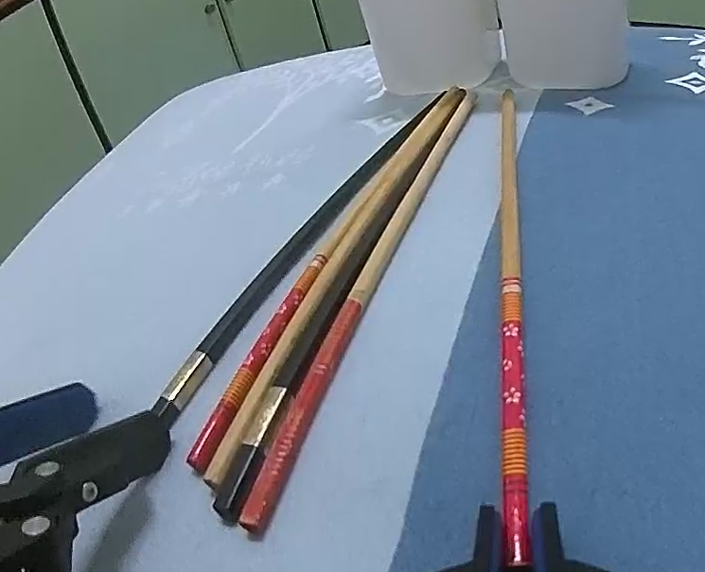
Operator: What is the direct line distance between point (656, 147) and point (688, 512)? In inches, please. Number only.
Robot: 6.5
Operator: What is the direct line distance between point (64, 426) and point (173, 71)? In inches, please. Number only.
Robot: 61.9
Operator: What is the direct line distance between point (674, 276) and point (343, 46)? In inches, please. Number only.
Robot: 85.1
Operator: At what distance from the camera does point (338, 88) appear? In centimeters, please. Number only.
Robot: 37.1
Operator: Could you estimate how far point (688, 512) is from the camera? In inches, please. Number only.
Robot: 4.0
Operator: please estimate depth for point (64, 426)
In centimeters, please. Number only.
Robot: 18.6
